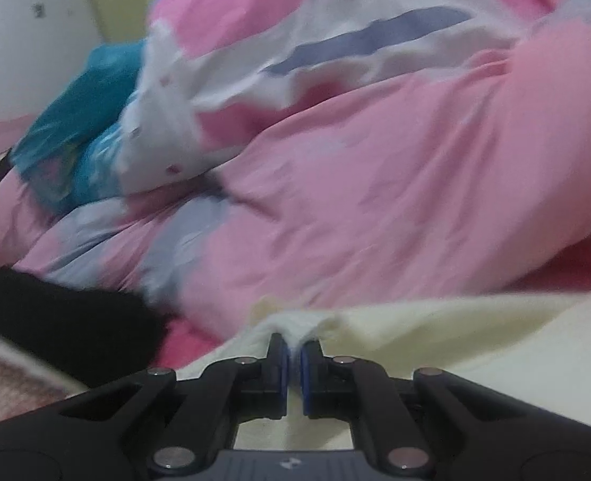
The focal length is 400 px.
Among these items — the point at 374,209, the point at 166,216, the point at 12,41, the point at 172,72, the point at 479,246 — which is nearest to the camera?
the point at 479,246

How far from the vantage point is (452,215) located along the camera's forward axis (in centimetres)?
30.9

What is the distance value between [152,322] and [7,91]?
5.094 feet

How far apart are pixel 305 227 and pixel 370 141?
0.363ft

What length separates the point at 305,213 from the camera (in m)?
0.408

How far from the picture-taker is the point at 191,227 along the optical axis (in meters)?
0.525

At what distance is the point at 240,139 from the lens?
1.709 ft

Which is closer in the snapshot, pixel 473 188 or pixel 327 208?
pixel 473 188

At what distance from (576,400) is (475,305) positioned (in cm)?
10.1

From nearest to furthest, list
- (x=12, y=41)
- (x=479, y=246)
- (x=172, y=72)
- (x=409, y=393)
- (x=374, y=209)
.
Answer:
(x=409, y=393), (x=479, y=246), (x=374, y=209), (x=172, y=72), (x=12, y=41)

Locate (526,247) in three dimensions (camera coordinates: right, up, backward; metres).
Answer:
(0.170, -0.004, -0.258)

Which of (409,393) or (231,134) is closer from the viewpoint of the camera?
(409,393)

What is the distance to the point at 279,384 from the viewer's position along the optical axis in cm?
9.2

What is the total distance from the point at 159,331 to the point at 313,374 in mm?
423

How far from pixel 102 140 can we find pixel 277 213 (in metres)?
0.382

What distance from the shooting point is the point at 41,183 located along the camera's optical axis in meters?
0.660

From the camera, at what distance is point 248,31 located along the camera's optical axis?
18.24 inches

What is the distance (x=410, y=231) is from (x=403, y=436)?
27.9 cm

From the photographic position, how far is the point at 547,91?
0.258 meters

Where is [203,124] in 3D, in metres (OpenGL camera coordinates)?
(-0.124, 0.158, -0.514)

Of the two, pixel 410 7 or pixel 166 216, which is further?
pixel 166 216

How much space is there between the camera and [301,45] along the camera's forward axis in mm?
444

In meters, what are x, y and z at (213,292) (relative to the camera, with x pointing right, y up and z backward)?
(-0.092, -0.057, -0.434)
